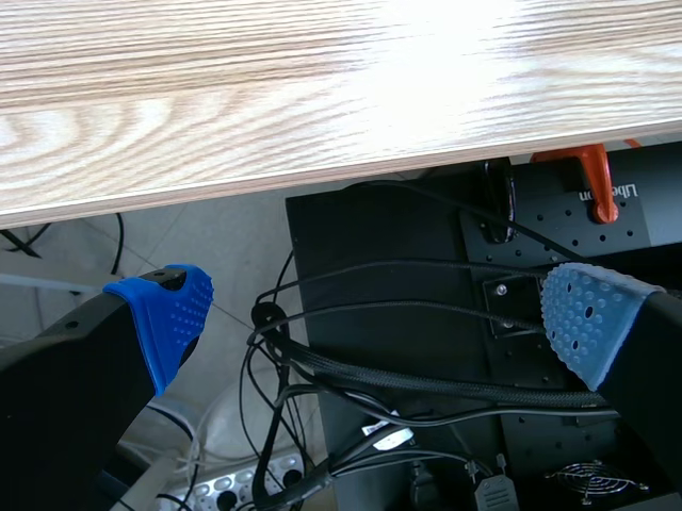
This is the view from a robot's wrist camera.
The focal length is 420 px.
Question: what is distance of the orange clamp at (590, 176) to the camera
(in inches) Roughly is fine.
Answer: Estimated at 15 inches.

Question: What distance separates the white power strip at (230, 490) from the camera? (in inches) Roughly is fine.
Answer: Around 30 inches.

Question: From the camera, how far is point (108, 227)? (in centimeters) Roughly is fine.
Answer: I'd estimate 81 centimeters.

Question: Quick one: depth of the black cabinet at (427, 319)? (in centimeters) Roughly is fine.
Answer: 38 centimeters from the camera.

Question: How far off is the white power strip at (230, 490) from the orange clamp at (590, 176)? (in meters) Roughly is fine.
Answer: Roughly 0.76 meters.

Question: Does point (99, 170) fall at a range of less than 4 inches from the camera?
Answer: No.

